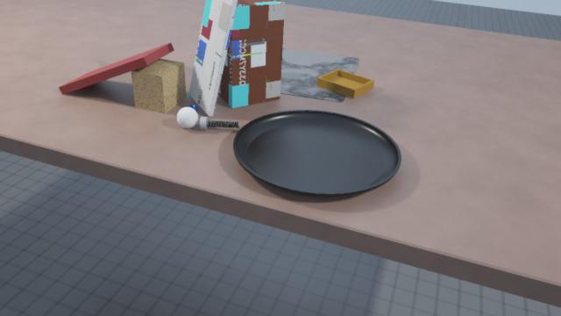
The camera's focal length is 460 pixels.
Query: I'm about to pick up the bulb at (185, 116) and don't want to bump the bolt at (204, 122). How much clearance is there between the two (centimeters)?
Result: 0.4 centimeters
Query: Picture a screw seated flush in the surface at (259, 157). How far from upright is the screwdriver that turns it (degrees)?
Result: 0 deg
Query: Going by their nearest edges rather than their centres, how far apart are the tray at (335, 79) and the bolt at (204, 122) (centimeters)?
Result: 21.3 centimeters
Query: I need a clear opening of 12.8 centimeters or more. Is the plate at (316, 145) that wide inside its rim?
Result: Yes
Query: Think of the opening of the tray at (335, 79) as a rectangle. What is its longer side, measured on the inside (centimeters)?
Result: 7.0 centimeters
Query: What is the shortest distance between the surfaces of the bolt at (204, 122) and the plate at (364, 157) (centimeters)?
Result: 1.4 centimeters
